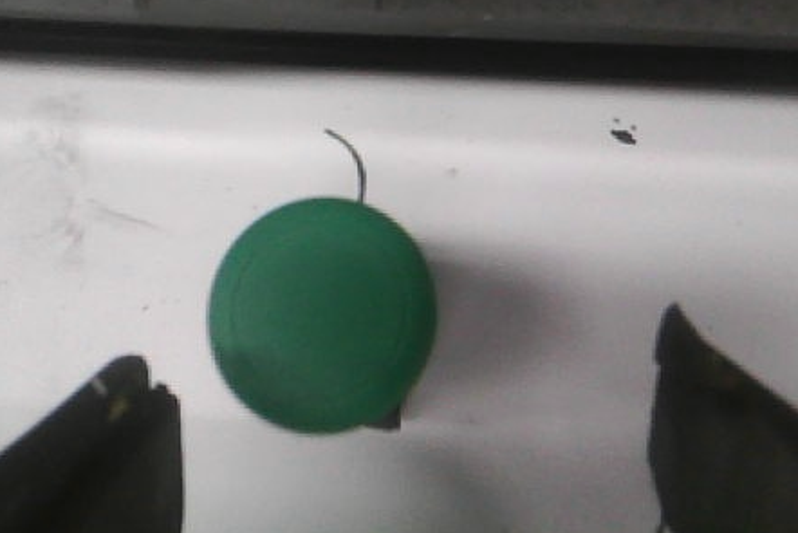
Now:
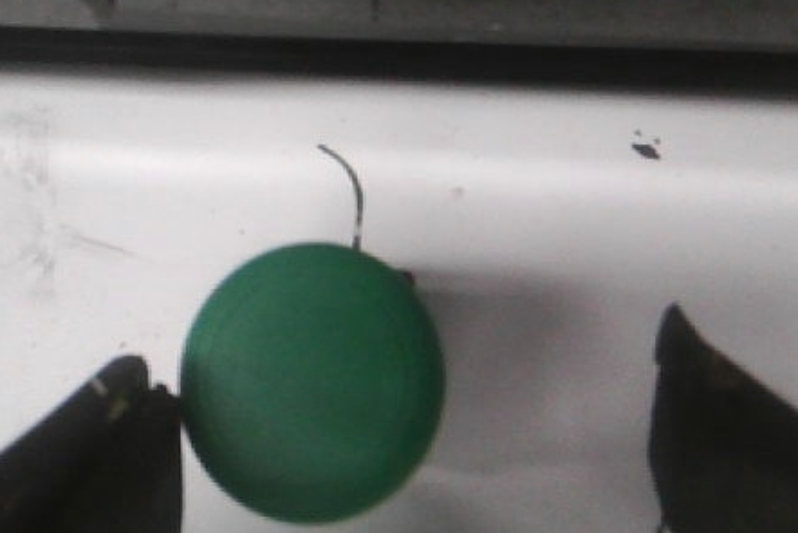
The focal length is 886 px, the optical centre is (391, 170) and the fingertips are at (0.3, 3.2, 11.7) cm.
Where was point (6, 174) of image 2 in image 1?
[40, 154]
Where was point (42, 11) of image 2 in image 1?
[89, 0]
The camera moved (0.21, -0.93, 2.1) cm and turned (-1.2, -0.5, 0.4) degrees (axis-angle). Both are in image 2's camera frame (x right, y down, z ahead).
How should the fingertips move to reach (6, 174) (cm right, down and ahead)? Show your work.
Match in image 1: (40, 154)
Lens distortion: small
Corrected for the turn = (40, 154) rotated by (1.2, 0.5, -0.4) degrees = (49, 138)
Disparity in x = 49 - 6 = 43 px
Pixels from centre = 49 - 391 = -342 px
Depth = (focal length · move right - pixels from centre · move ahead) / disparity = (886 · 0.21 - (-342) · 2.1) / 43 = (186.06 - (-718.2)) / 43 = 904.26 / 43 = 21.0 cm
Right of the camera = (x - centre x) · depth / focal length = (6 - 391) · 21.0 / 886 = -9.1 cm
Down from the camera = (y - centre y) · depth / focal length = (174 - 170) · 21.0 / 886 = 0.1 cm
Offset = (right, down, depth) - fingertips = (-9.1, 0.1, 21.0) - (0.3, 3.2, 11.7) = (-9.4, -3.1, 9.3) cm
Is that point where the fingertips would close? no
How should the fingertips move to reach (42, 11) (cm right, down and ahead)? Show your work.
Match in image 1: (89, 0)
Lens distortion: small
Corrected for the turn = (89, 0) rotated by (1.2, 0.5, -0.4) degrees = (95, -17)
Disparity in x = 95 - 42 = 53 px
Pixels from centre = 95 - 391 = -296 px
Depth = (focal length · move right - pixels from centre · move ahead) / disparity = (886 · 0.21 - (-296) · 2.1) / 53 = (186.06 - (-621.6)) / 53 = 807.66 / 53 = 15.2 cm
Right of the camera = (x - centre x) · depth / focal length = (42 - 391) · 15.2 / 886 = -6.0 cm
Down from the camera = (y - centre y) · depth / focal length = (11 - 170) · 15.2 / 886 = -2.7 cm
Offset = (right, down, depth) - fingertips = (-6.0, -2.7, 15.2) - (0.3, 3.2, 11.7) = (-6.3, -5.9, 3.5) cm
Is that point where the fingertips would close? no
